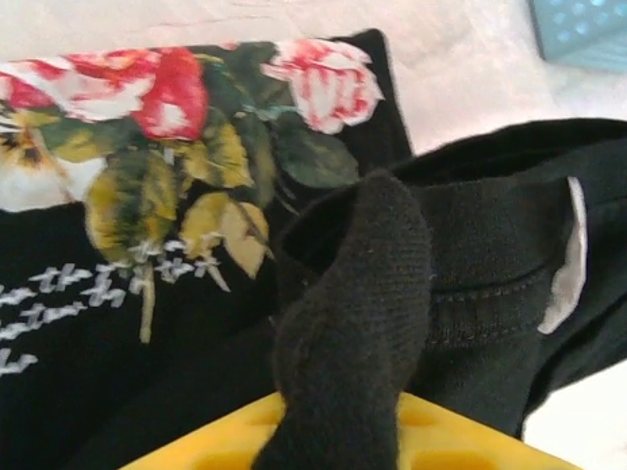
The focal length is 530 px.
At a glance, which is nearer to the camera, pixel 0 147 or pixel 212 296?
pixel 0 147

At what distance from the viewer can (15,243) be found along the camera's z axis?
0.165 metres

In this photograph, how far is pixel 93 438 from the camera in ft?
0.563

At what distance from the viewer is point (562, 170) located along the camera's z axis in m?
0.113

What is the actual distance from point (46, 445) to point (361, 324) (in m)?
0.146

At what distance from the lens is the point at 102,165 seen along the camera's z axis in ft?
0.593

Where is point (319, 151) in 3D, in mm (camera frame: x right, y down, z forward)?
(3, -37, 236)

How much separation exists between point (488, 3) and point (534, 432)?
12.33 inches

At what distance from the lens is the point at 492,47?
0.386 metres

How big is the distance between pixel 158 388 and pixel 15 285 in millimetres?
56

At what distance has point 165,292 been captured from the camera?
0.630 ft

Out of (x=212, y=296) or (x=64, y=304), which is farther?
(x=212, y=296)

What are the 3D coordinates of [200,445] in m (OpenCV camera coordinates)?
(-0.015, 0.028, 0.073)

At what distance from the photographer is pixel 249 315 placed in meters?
0.211

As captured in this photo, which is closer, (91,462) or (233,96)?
(91,462)

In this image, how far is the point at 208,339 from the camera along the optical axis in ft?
0.655

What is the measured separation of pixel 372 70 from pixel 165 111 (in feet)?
0.355
